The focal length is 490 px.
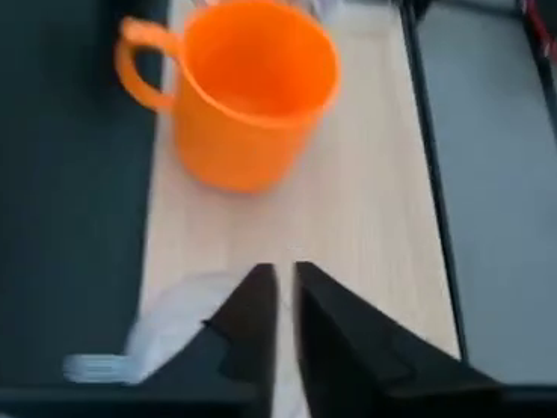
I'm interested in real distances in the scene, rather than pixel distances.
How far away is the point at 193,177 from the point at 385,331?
254 mm

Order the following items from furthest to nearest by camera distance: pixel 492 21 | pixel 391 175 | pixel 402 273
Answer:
pixel 492 21 → pixel 391 175 → pixel 402 273

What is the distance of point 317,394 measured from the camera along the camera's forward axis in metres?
0.087

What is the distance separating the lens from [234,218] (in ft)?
1.023

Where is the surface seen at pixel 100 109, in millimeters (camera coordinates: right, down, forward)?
(-127, -71, 335)

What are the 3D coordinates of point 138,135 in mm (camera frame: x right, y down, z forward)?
(-98, -52, 333)

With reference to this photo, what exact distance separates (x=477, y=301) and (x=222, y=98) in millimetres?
1103

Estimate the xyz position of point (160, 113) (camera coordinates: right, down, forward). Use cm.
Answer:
(-8.1, -6.5, 32.9)

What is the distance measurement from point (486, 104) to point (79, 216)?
1.480 meters

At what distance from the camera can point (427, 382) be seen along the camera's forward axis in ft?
0.209

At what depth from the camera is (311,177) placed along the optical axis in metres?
0.340

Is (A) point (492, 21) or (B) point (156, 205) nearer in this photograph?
(B) point (156, 205)

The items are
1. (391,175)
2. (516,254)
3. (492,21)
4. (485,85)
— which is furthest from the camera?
(492,21)

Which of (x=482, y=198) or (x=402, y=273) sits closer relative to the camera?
(x=402, y=273)

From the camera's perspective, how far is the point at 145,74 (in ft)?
1.130

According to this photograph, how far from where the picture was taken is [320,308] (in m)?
0.081

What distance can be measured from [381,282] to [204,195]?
126 millimetres

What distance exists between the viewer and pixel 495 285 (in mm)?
1283

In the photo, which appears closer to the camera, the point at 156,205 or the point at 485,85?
the point at 156,205

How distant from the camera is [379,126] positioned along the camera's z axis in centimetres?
37.6

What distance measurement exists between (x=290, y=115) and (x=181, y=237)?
10.6 centimetres

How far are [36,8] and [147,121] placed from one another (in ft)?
0.441

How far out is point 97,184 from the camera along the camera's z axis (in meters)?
0.312
